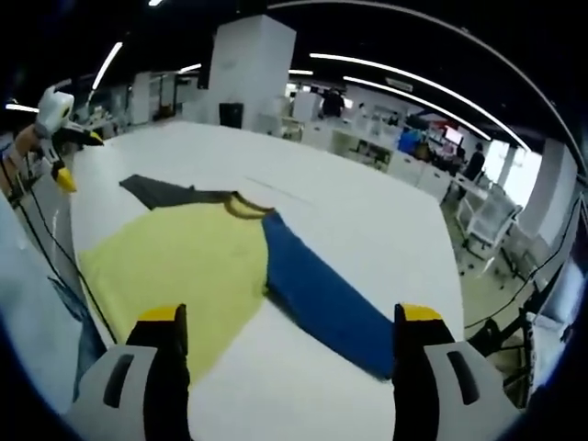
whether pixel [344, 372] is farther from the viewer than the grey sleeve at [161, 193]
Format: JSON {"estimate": false}
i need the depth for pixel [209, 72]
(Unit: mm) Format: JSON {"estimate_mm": 2519}
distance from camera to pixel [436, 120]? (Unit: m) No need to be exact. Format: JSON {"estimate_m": 4.23}
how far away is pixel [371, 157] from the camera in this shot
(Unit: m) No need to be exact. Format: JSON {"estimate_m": 4.20}
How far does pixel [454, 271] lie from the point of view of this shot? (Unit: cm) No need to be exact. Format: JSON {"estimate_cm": 39}
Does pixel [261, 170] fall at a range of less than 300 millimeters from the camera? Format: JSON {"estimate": false}
